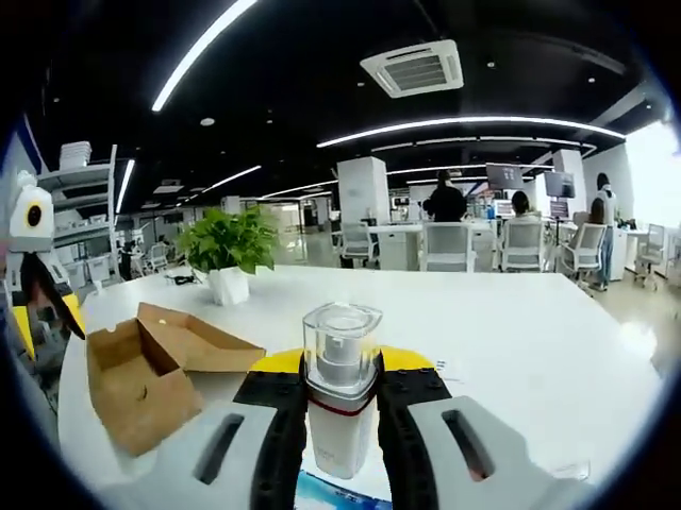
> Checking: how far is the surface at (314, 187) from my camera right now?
18.0 feet
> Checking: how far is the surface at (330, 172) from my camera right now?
18.3 feet
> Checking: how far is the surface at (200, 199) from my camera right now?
19.3 feet
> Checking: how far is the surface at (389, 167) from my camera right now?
18.8 feet
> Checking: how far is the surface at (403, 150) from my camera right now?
16.5 feet
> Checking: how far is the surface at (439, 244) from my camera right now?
6.1 feet
